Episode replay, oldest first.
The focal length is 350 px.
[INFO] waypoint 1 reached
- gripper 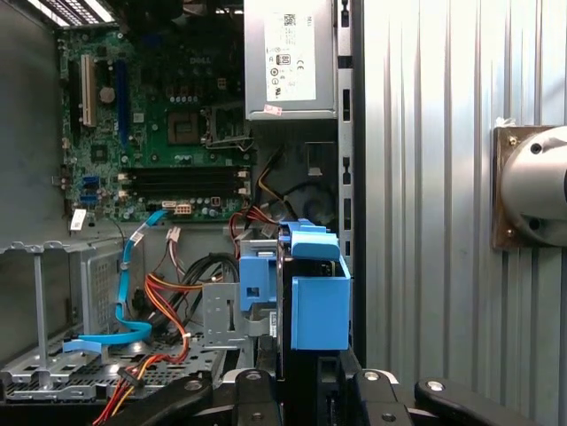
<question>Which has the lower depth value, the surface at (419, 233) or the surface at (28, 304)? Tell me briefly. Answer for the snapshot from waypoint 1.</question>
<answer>The surface at (28, 304) is in front.</answer>
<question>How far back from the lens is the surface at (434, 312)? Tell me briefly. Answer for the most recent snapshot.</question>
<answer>The camera is 47.2 cm from the surface at (434, 312).</answer>
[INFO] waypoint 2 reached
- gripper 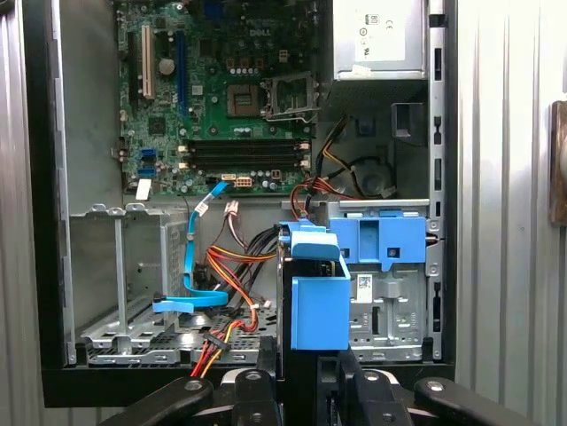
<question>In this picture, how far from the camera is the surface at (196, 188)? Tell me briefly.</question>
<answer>Its depth is about 44.5 cm.</answer>
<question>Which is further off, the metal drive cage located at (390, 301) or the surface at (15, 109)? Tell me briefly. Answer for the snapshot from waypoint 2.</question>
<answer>It would be the surface at (15, 109).</answer>
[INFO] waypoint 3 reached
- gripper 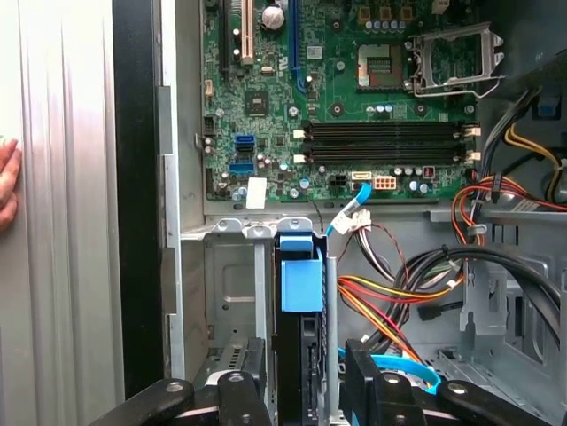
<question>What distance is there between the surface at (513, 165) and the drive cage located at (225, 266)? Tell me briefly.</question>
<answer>About 28.6 cm, straight-line.</answer>
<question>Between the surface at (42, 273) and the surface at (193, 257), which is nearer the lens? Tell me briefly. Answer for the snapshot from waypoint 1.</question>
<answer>That would be the surface at (42, 273).</answer>
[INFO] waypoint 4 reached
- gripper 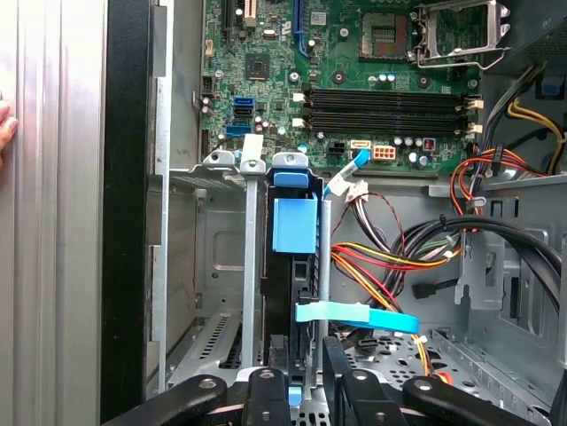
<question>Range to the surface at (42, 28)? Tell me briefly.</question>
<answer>Looks like 32.3 cm.</answer>
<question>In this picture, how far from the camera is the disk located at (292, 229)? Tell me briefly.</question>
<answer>Roughly 16.9 cm from the viewpoint.</answer>
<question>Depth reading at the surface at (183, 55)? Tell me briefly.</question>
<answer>Looks like 25.9 cm.</answer>
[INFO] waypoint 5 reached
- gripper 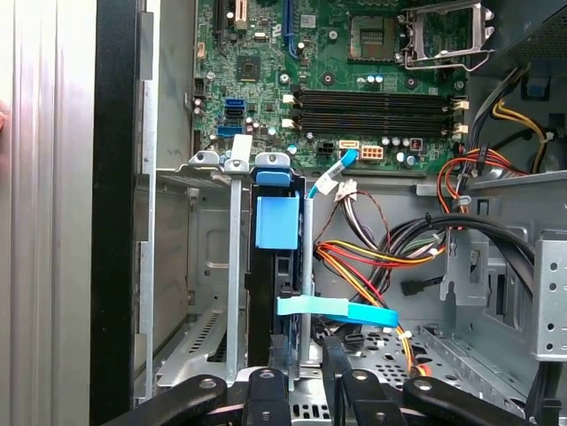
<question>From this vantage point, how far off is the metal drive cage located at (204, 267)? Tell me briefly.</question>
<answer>I'd say 33.0 cm.</answer>
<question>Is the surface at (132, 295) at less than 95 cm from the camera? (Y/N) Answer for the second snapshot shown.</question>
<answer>Y</answer>
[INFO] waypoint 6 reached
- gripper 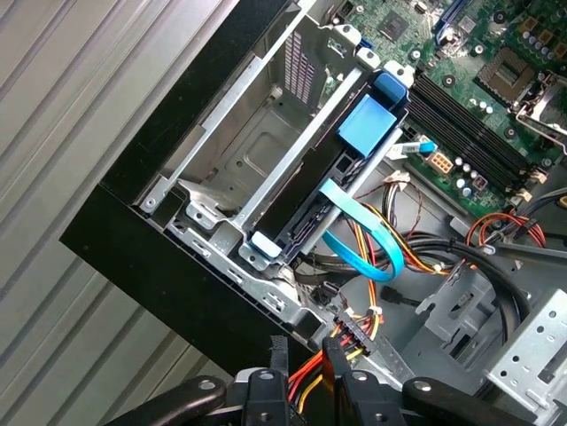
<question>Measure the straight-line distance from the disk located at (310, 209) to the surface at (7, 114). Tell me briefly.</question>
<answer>About 33.8 cm apart.</answer>
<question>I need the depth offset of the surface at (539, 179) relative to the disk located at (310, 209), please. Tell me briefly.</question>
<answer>The surface at (539, 179) is 11.5 cm farther back.</answer>
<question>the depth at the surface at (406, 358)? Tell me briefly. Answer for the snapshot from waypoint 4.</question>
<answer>Roughly 27.0 cm.</answer>
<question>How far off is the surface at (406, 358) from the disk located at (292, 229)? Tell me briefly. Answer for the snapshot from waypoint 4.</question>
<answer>I'd say 17.1 cm.</answer>
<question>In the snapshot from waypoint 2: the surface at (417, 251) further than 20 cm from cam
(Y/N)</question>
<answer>Y</answer>
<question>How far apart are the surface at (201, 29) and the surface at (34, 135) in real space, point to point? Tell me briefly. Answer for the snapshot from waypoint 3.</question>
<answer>About 18.9 cm apart.</answer>
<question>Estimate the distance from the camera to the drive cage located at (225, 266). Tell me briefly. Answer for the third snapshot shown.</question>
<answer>Approximately 33.2 cm.</answer>
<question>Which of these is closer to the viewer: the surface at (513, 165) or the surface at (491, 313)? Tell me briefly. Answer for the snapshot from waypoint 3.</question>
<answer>The surface at (491, 313), it seems.</answer>
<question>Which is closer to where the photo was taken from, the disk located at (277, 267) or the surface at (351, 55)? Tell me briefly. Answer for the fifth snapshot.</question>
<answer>The disk located at (277, 267) is nearer the lens.</answer>
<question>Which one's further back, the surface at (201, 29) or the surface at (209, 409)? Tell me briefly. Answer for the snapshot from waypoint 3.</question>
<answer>The surface at (201, 29) is more distant.</answer>
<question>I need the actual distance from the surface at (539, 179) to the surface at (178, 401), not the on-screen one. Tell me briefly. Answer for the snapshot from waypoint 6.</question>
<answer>That's roughly 33.9 cm.</answer>
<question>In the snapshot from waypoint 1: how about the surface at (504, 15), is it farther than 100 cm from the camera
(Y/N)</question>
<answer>N</answer>
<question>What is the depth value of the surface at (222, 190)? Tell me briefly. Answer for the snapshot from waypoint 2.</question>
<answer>Somewhere near 40.7 cm.</answer>
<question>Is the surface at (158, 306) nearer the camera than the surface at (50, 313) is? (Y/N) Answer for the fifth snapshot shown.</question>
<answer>Y</answer>
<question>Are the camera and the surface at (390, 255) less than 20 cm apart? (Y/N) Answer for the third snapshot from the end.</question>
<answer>N</answer>
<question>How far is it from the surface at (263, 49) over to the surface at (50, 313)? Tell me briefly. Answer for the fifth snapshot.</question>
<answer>My estimate is 32.2 cm.</answer>
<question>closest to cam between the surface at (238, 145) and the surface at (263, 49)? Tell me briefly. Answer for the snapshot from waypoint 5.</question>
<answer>The surface at (238, 145) is nearer the lens.</answer>
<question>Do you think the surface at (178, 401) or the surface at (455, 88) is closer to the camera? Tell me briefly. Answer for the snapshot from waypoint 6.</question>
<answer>Looks like the surface at (178, 401).</answer>
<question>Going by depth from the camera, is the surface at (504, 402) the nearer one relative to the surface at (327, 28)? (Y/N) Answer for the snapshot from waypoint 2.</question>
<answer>N</answer>
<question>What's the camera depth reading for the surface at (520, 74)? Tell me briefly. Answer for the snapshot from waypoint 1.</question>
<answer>45.8 cm or so.</answer>
